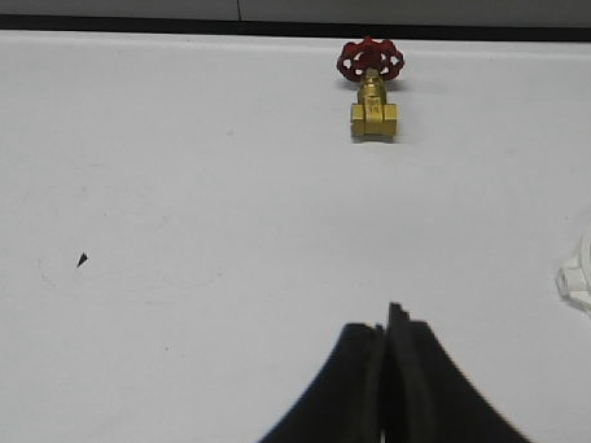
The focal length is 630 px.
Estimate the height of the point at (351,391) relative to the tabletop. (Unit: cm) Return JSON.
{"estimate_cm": 25.2}
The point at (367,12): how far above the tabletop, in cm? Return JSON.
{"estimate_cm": 1.9}
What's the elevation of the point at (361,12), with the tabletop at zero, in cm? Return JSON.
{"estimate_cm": 1.8}
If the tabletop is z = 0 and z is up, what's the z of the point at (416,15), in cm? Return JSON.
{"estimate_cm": 1.7}
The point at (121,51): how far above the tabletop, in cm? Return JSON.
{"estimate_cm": 0.0}
